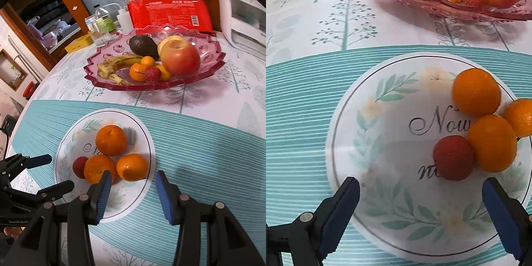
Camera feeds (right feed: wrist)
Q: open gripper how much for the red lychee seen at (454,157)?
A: The red lychee seen at (454,157): about 0.030 m.
